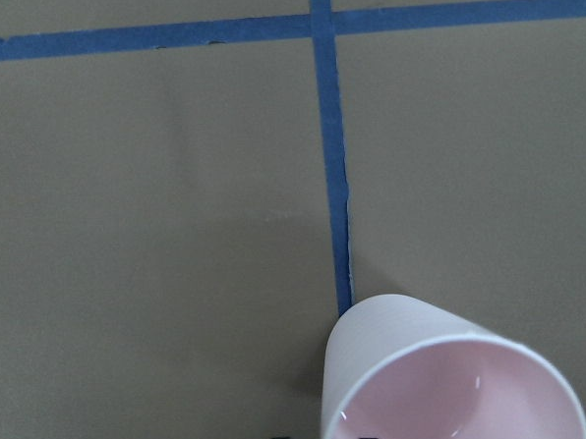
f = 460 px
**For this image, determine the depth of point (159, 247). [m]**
~0.204 m

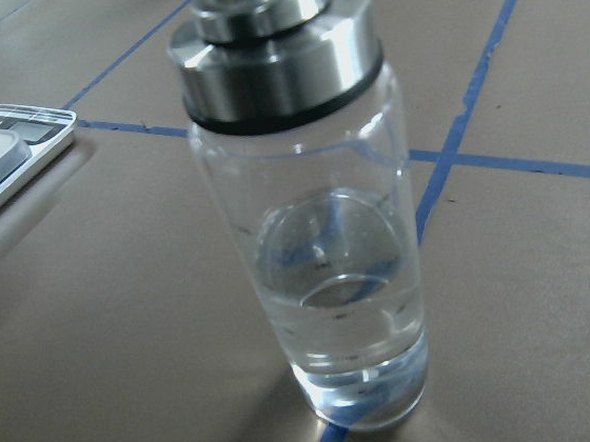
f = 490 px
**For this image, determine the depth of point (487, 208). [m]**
~0.276 m

